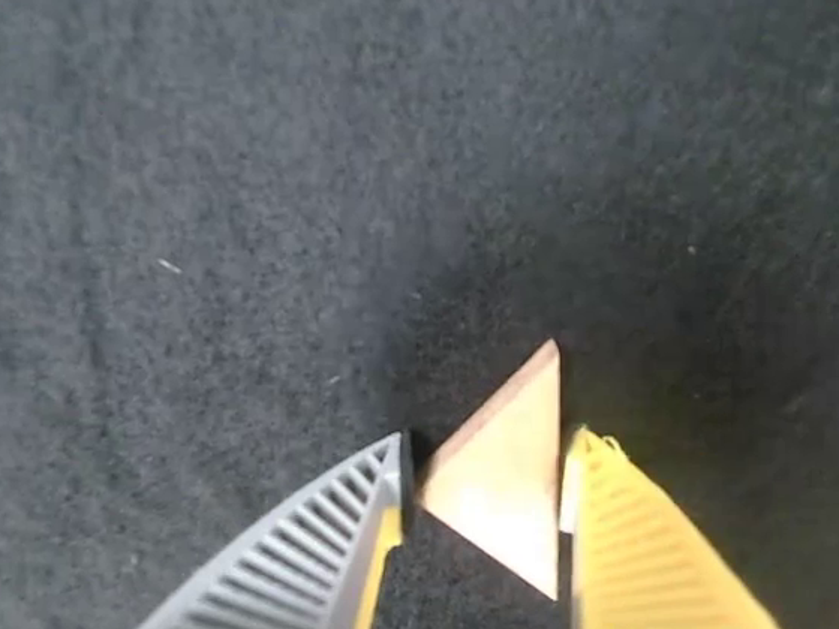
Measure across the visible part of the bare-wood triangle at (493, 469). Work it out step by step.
Physical span ≈ 2.3 cm
Edge pixels: (428, 468), (558, 470)
Span in pixels = √((558 - 428)² + (470 - 468)²) = 130 px
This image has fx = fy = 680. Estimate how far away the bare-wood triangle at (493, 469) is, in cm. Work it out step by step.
Depth = focal length × physical span / span in pixels = 680 × 2.3 / 130 = 12.0 cm
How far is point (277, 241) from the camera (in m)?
0.11
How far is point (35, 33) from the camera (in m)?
0.10
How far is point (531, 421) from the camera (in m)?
0.12
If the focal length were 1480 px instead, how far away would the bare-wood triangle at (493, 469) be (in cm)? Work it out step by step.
Depth = focal length × physical span / span in pixels = 1480 × 2.3 / 130 = 26.2 cm
